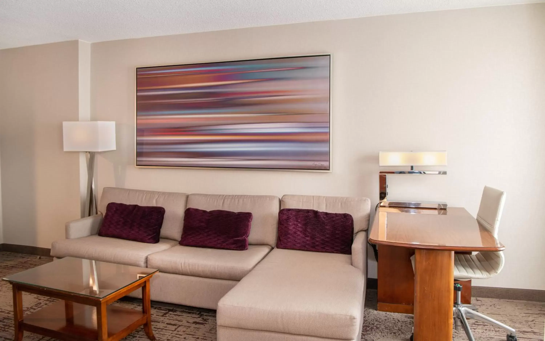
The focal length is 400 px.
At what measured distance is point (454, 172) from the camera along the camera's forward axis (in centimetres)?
352

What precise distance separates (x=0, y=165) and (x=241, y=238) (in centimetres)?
359

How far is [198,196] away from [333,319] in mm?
2097

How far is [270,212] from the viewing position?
3641 mm

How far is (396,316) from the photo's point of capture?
3.14 meters

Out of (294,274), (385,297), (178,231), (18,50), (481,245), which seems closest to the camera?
(481,245)

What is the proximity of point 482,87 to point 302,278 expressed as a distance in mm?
2302

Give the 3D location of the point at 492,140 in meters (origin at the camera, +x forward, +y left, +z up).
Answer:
(3.44, -1.91, 0.26)

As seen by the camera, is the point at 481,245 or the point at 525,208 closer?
the point at 481,245

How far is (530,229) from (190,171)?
3.27 m

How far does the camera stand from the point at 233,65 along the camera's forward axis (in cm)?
404

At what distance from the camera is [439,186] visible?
356 cm

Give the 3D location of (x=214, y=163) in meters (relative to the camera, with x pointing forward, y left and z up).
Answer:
(4.17, 0.61, 0.08)

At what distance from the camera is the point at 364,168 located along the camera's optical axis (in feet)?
12.3

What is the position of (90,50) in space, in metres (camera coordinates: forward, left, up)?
(4.62, 2.13, 1.40)

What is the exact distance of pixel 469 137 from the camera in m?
3.48

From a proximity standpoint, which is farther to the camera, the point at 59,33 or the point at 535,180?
the point at 59,33

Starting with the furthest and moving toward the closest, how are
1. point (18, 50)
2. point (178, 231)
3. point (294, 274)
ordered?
point (18, 50) → point (178, 231) → point (294, 274)

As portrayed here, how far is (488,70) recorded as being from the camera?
135 inches

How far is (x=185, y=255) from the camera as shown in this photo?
129 inches

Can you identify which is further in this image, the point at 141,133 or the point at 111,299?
the point at 141,133

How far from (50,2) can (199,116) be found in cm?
162

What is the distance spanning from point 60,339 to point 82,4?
2.67 meters
